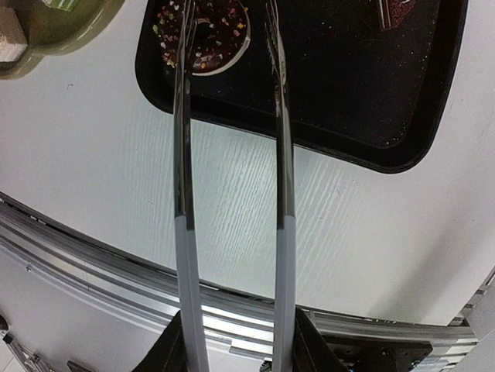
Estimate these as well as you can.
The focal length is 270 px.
In a horizontally flipped copy of this photo, which side of the small cake at pixel <392, 11> would the chocolate doughnut at pixel <222, 38> be on: right or left?
[a] left [b] right
Answer: b
If I put my fingers on the right side of the small cake at pixel <392, 11>, from the camera's view, are they between the small cake at pixel <392, 11> and the chocolate doughnut at pixel <222, 38>?
[a] no [b] yes
Answer: a
